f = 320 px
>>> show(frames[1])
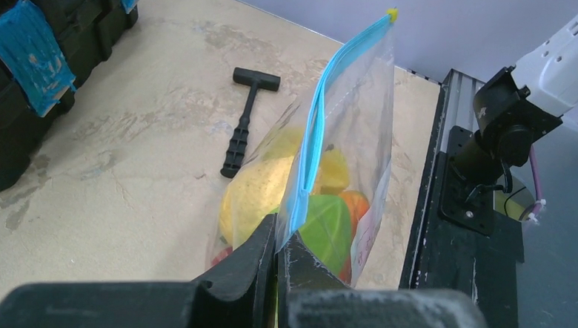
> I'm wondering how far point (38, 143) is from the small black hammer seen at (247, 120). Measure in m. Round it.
Approximately 0.24m
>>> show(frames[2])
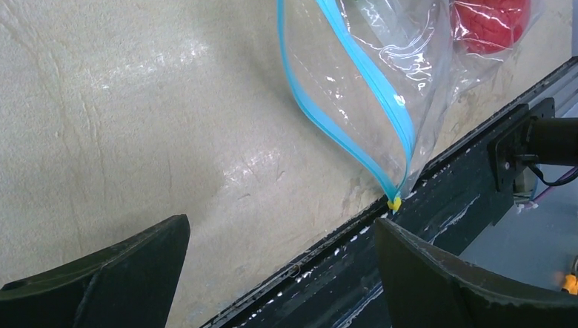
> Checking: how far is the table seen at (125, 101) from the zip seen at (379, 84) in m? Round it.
Approximately 0.14m
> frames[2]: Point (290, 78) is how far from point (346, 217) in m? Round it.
Approximately 0.13m
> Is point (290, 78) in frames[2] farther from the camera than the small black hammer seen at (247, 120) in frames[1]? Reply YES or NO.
NO
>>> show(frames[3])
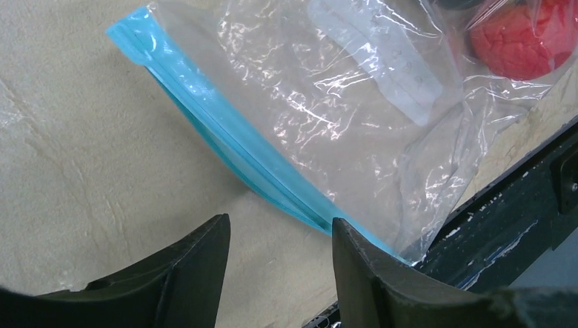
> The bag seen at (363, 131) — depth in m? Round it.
Approximately 0.22m
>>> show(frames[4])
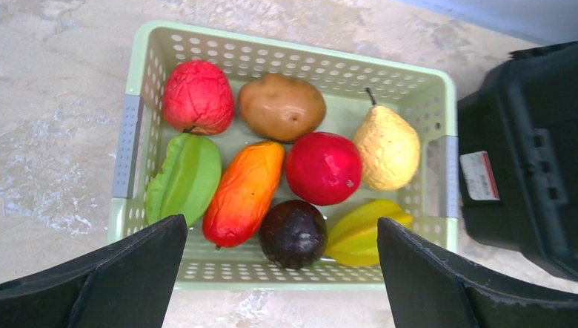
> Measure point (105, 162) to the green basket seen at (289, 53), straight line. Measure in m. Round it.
Approximately 0.21m
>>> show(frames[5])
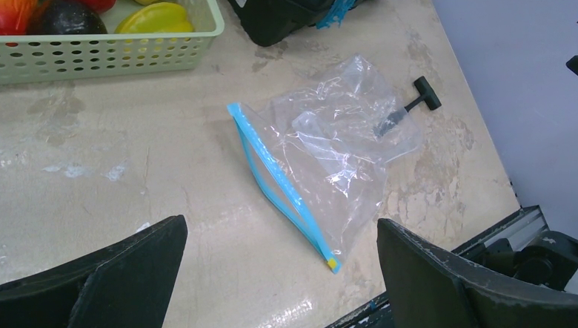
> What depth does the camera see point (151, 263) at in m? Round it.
Approximately 0.11m
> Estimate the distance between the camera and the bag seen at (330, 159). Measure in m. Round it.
Approximately 0.49m
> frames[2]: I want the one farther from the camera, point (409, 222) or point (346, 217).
Point (409, 222)
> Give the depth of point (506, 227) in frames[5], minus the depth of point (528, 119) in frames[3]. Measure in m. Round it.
0.35m
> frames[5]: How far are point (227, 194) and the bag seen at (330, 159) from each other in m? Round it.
Approximately 0.17m
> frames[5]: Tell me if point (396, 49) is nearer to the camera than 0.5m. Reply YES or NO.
NO
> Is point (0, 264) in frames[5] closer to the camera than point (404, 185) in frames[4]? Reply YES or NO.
YES
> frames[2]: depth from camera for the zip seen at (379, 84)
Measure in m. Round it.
Approximately 0.18m
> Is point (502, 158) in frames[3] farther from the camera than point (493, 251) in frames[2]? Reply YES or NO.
NO
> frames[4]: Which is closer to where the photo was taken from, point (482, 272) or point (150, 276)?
Point (482, 272)
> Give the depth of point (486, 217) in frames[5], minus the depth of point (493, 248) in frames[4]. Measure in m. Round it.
0.24m
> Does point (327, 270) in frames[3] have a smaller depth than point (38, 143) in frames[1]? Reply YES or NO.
YES
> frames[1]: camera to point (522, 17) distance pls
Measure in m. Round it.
Approximately 0.55m
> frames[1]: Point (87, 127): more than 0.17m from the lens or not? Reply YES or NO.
YES
